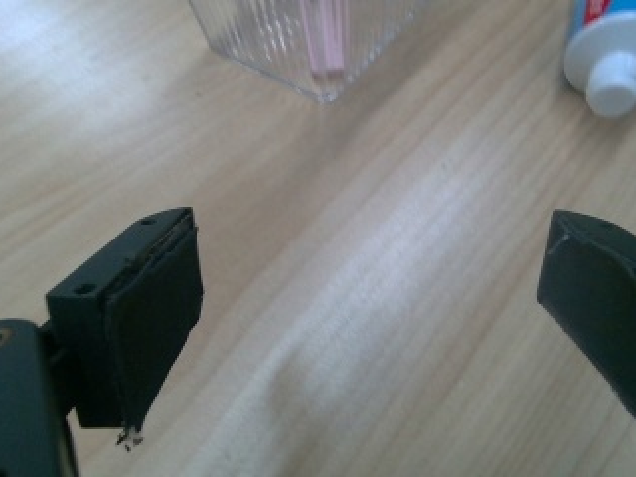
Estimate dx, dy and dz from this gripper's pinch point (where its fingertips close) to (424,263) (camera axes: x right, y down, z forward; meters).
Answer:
(0.022, 0.007, 0.045)

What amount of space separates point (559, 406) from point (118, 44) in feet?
0.861

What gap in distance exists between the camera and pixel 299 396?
5.50 inches

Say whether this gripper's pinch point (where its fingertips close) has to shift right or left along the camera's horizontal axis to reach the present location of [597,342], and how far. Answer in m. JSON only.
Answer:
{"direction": "right", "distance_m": 0.038}

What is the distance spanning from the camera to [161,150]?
0.197 metres

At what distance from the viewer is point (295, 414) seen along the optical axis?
13.7cm

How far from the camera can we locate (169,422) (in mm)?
141

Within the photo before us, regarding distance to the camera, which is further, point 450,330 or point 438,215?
point 438,215

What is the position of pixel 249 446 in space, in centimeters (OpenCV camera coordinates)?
(-2.1, 6.5, 13.5)

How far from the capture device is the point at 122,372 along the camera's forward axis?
72mm

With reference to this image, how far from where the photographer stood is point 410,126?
0.610 feet

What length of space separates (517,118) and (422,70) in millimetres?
50

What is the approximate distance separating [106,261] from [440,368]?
0.104m

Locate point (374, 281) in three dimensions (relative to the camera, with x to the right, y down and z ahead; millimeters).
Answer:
(21, 15, 155)

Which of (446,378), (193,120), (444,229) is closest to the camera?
(446,378)

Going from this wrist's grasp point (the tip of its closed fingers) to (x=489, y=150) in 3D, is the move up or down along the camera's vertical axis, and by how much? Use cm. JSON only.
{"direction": "up", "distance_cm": 3.9}

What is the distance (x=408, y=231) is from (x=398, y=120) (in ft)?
0.184

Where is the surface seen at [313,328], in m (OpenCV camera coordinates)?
(-0.001, 0.031, 0.150)

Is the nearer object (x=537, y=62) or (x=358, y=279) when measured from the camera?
(x=358, y=279)

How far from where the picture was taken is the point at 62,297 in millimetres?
68

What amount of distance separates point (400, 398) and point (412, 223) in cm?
6.4

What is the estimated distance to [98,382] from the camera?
0.072 metres

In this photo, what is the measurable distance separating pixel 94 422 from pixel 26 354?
1.7 centimetres

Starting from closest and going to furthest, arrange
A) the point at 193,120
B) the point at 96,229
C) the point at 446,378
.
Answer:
1. the point at 446,378
2. the point at 96,229
3. the point at 193,120

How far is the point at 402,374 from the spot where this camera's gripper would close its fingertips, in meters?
0.052

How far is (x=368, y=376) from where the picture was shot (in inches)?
5.50

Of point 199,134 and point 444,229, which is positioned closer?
point 444,229
